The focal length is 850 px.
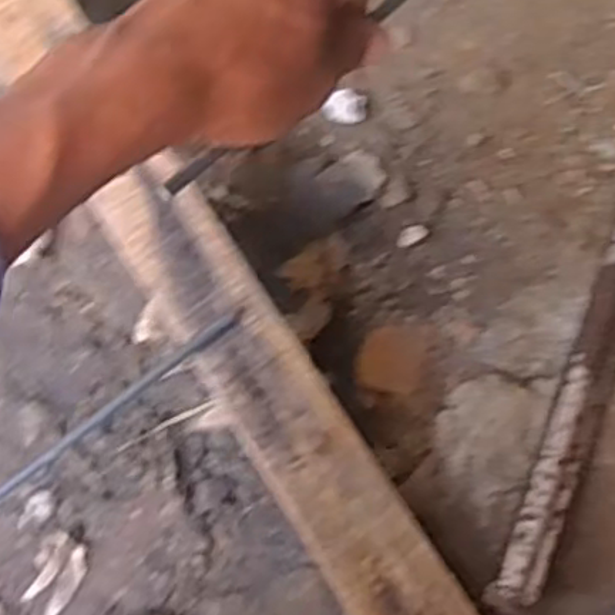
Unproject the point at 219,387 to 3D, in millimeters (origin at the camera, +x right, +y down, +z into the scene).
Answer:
(-50, 42, 481)

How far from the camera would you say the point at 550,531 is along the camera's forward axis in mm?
485

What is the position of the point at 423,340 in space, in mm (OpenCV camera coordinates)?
(75, 19, 570)

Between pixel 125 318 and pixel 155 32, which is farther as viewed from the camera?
pixel 125 318

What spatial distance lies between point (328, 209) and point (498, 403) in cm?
16.7

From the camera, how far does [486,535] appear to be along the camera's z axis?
20.17 inches

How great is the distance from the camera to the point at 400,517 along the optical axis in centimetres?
48.5

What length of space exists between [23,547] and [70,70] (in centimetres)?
37.1

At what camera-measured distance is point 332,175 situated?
576 mm

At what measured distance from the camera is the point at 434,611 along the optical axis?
48.4cm

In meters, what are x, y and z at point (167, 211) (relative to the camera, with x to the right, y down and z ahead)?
(-0.082, -0.057, 0.486)

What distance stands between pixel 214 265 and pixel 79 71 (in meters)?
0.240

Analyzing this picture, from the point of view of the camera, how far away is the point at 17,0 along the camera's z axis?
0.483 metres

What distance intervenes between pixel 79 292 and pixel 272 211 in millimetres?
140

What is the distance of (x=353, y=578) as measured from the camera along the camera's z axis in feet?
1.574

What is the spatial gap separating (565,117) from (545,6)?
0.084 m

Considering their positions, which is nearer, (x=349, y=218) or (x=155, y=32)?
(x=155, y=32)

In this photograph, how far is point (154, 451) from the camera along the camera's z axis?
21.44 inches

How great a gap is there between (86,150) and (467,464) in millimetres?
346

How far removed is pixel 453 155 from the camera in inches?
23.61
